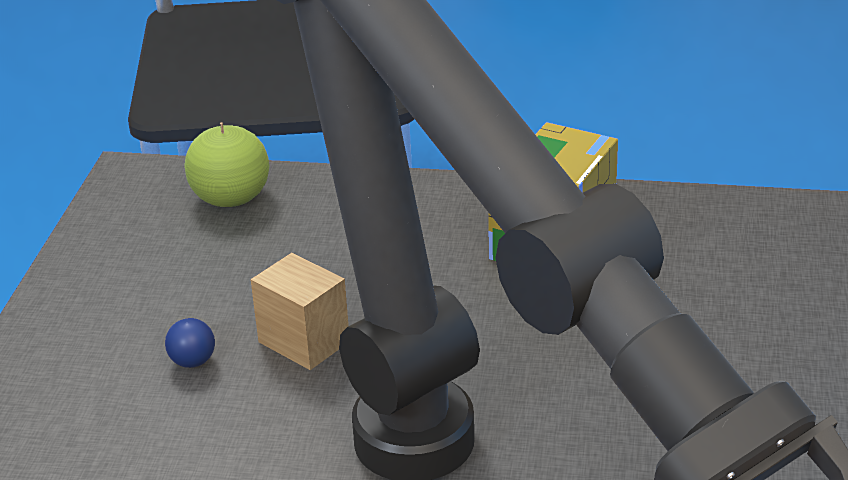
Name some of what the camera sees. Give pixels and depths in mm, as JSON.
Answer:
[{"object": "block", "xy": [300, 310], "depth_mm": 1202}]

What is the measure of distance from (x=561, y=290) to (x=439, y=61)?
0.160 meters

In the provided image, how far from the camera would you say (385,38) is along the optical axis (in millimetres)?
943

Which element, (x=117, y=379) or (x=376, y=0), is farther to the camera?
(x=117, y=379)

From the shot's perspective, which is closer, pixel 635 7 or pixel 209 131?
pixel 209 131

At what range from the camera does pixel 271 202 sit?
4.719 ft

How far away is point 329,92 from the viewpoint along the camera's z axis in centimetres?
100.3

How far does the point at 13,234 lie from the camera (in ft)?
9.490

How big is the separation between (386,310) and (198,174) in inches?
15.44

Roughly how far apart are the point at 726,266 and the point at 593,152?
151 mm

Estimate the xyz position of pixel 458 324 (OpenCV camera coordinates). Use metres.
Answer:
(0.024, 0.060, 1.089)

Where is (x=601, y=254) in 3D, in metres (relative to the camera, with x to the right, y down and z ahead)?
(0.104, 0.008, 0.900)

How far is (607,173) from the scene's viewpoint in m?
1.359

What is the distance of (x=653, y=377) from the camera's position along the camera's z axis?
2.838 ft

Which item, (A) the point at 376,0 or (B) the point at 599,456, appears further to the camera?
(B) the point at 599,456

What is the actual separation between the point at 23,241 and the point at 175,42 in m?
0.595

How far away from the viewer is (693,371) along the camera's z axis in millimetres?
859

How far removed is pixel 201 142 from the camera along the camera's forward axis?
1402 millimetres
